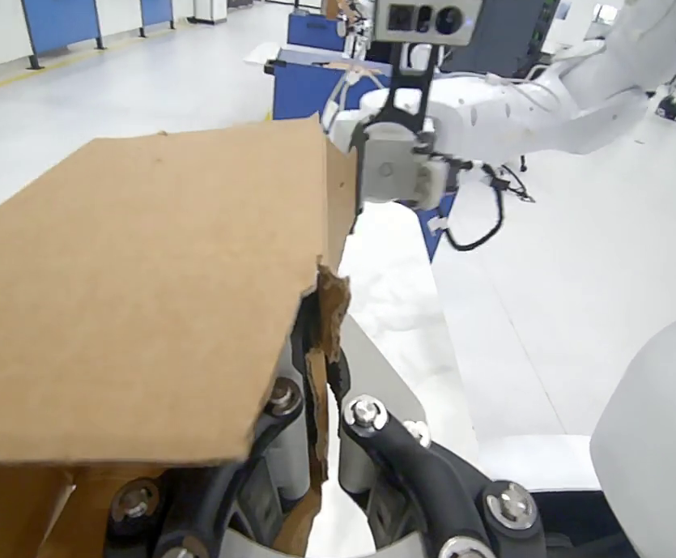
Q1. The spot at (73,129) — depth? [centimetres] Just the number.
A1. 244.3

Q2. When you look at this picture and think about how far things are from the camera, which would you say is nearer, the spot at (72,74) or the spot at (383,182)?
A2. spot at (383,182)

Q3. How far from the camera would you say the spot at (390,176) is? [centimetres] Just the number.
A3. 26.5

